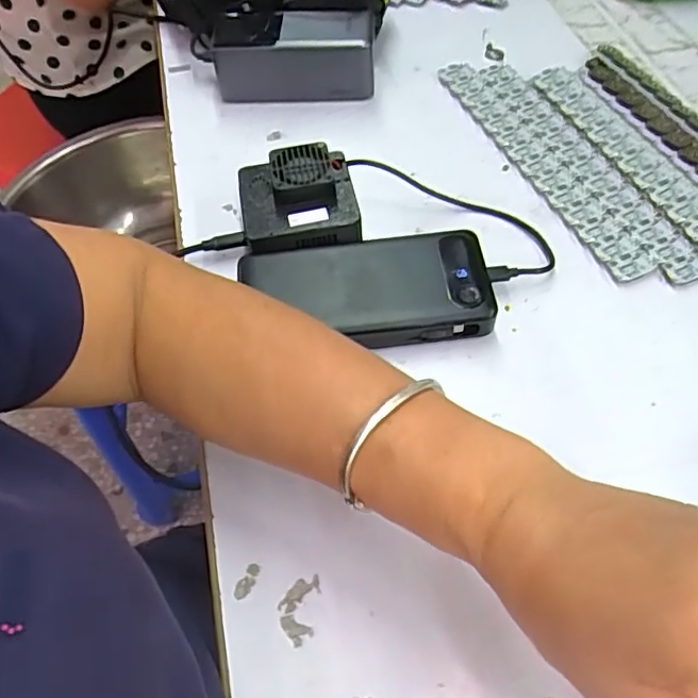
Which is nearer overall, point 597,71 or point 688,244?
point 688,244

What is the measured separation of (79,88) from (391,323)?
66.4 centimetres

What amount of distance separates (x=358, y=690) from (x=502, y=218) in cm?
31.8

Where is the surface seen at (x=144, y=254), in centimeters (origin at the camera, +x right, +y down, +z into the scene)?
(-9.4, -4.3, 27.4)

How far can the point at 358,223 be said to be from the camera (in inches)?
15.64

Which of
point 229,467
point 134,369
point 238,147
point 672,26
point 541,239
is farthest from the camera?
point 672,26

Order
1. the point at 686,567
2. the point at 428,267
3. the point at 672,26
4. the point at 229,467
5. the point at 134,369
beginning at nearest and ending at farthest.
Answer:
the point at 686,567 < the point at 134,369 < the point at 229,467 < the point at 428,267 < the point at 672,26

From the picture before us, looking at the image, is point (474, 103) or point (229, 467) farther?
point (474, 103)

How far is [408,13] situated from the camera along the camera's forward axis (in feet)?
1.965

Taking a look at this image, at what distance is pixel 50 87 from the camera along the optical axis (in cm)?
78.6

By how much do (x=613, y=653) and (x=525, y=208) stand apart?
334 mm

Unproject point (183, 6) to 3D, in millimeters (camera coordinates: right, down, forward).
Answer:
(-153, -317, 554)

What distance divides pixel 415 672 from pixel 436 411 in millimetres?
130

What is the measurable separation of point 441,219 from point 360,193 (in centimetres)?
6.2

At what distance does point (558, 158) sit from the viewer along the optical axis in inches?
18.04

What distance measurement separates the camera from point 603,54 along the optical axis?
1.747 feet

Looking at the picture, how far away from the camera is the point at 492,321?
364 mm

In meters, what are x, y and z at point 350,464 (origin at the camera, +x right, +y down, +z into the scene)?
(0.001, 0.047, 0.244)

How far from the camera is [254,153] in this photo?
19.07 inches

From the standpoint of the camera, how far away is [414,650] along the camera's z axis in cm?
28.5

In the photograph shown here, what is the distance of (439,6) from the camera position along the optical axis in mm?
598

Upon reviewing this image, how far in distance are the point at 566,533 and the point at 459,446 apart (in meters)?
0.049

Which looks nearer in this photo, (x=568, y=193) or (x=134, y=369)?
(x=134, y=369)
